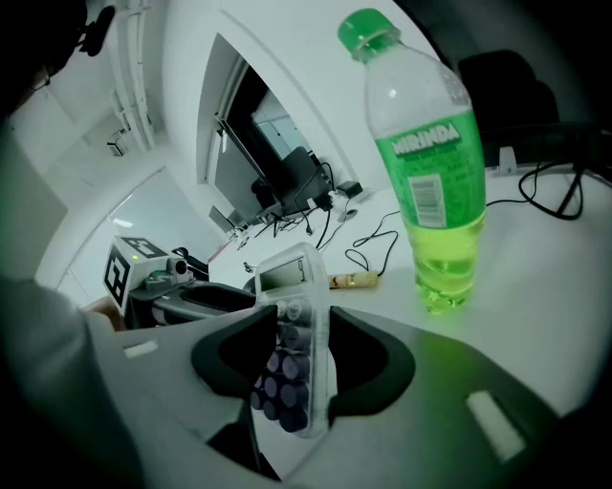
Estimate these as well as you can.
Operator: Find the depth of the spot @ x=290, y=329. Use a full sentence.
Robot: The distance from the camera to the spot @ x=290, y=329 comes out to 9.5 centimeters.
Operator: Where along the depth axis is pixel x=297, y=241, counting from the camera? Use a full sentence.
Robot: Pixel x=297, y=241 appears at a camera distance of 48.7 centimeters.
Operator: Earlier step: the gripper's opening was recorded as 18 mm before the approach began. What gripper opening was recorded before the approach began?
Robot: 18 mm
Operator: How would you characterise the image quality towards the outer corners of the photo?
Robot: Dark, with heavy vignetting.
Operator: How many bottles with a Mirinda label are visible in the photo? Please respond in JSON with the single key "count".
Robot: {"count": 1}
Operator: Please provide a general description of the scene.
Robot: A wide-angle view shows a gripper with dark fingertips in front of a white table, with a clear-sided object containing dark round pieces between the fingertips. A soft drink bottle with green liquid stands on the right, and black cables lie across the table. In the background are white walls, a dark screen-like panel and a cube bearing black-and-white markers.
Operator: Determine the additional camera distance of pixel x=269, y=129 over pixel x=361, y=259. Use a full sentence.
Robot: Along the optical axis, pixel x=269, y=129 is offset behind pixel x=361, y=259 by 57.6 centimeters.
